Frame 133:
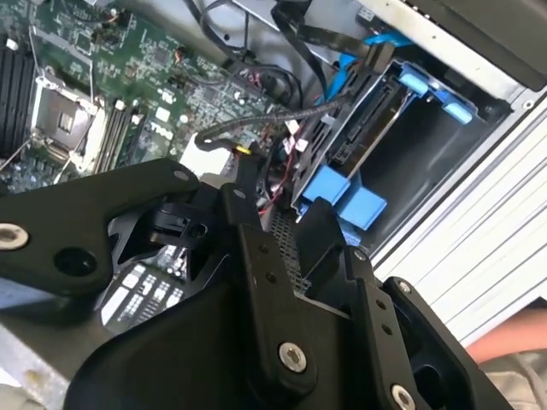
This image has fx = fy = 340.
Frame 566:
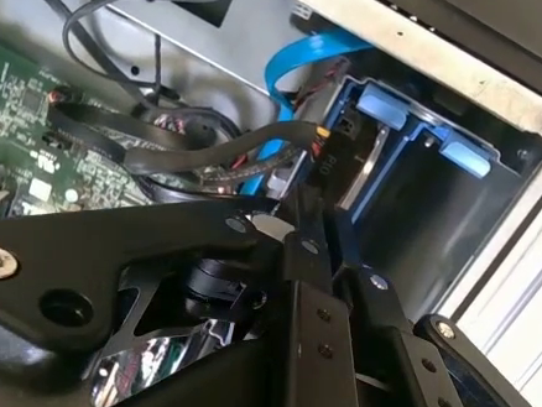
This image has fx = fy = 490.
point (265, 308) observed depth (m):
0.11
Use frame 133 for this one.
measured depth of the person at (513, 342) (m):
0.57
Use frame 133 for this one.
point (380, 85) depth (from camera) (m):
0.20
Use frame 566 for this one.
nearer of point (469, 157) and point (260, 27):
point (469, 157)
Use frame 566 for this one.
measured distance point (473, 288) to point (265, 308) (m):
0.09
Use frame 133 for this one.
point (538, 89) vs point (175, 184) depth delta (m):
0.07
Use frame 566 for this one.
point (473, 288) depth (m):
0.16
